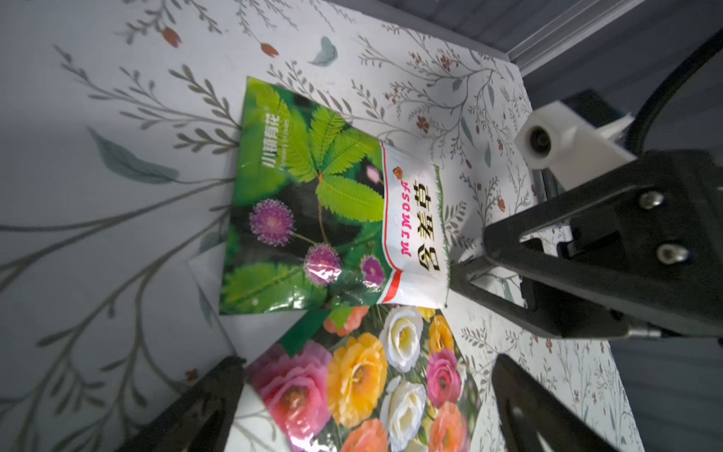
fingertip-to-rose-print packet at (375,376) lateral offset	right: 0.8cm
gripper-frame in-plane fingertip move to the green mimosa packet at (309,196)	left: 2.5cm and up: 4.4cm
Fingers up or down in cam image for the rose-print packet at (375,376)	down
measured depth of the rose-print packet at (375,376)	13.5cm
